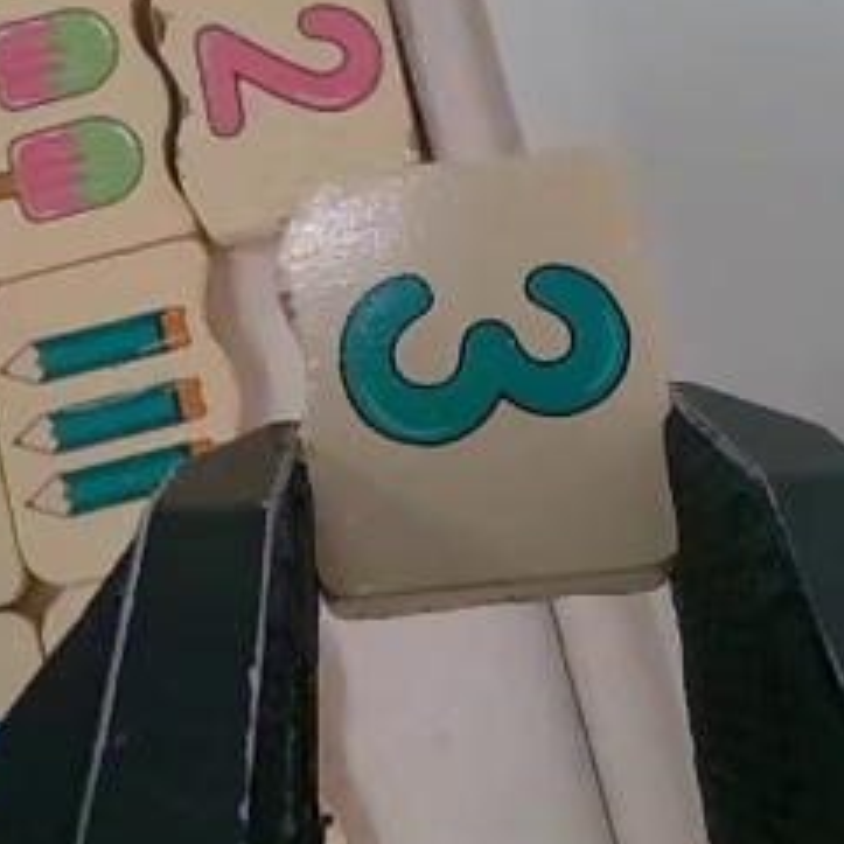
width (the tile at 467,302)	26mm
